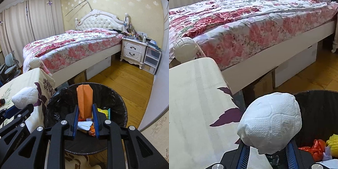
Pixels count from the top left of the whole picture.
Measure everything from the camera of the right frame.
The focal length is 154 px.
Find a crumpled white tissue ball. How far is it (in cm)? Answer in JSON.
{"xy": [270, 123], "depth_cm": 9.5}
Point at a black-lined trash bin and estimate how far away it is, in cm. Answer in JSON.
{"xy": [320, 110], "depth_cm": 33.5}
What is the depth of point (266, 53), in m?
0.885
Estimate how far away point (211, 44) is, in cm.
57.7
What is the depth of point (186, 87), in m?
0.254
